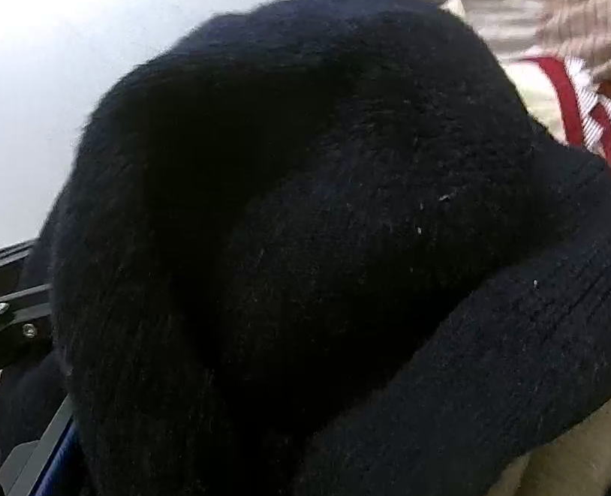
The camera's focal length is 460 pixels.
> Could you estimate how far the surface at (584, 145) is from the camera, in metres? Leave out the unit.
0.296
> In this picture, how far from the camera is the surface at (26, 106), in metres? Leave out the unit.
1.657
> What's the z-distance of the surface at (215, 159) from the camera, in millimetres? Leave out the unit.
86
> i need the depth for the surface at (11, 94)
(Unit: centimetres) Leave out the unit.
161.5
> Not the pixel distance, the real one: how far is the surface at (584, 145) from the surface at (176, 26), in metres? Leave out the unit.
1.854
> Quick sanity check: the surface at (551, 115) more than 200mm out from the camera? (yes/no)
yes
